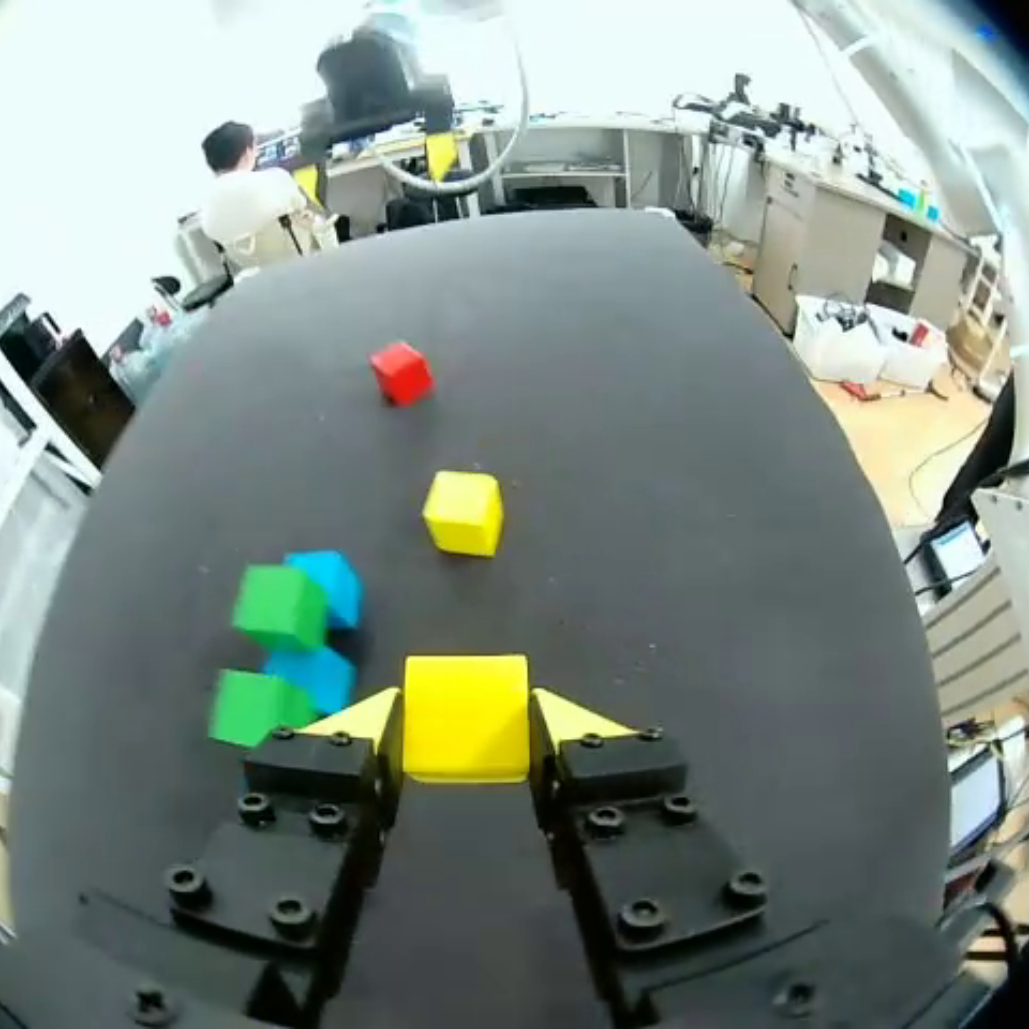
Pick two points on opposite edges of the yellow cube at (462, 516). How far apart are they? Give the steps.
Physical span: about 4.1 cm
Edge pixels: (457, 551), (469, 472)
Apparent span = sqrt((469 - 457)^2 + (551 - 472)^2) = 80 px
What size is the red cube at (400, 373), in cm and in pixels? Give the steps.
Physical span: about 3.7 cm
Edge pixels: (379, 384), (425, 361)
Apparent span = sqrt((425 - 379)^2 + (384 - 361)^2) = 51 px
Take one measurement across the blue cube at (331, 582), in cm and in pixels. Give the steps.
Physical span: about 4.4 cm
Edge pixels: (308, 551), (358, 618)
Apparent span = sqrt((358 - 308)^2 + (618 - 551)^2) = 84 px
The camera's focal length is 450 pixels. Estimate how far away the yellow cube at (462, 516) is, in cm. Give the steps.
Distance = focal length * physical span / apparent span = 450 * 4.1 / 80 = 23.1 cm
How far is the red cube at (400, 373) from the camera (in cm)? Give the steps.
Distance = focal length * physical span / apparent span = 450 * 3.7 / 51 = 32.6 cm
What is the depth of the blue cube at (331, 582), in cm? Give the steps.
Distance = focal length * physical span / apparent span = 450 * 4.4 / 84 = 23.6 cm
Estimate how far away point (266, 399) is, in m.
0.368
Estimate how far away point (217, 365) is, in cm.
43.6
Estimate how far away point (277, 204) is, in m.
1.405
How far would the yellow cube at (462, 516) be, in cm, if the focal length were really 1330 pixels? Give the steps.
Distance = focal length * physical span / apparent span = 1330 * 4.1 / 80 = 68.2 cm
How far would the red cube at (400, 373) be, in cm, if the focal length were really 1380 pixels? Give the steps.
Distance = focal length * physical span / apparent span = 1380 * 3.7 / 51 = 100.1 cm
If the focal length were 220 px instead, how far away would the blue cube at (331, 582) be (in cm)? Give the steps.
Distance = focal length * physical span / apparent span = 220 * 4.4 / 84 = 11.5 cm
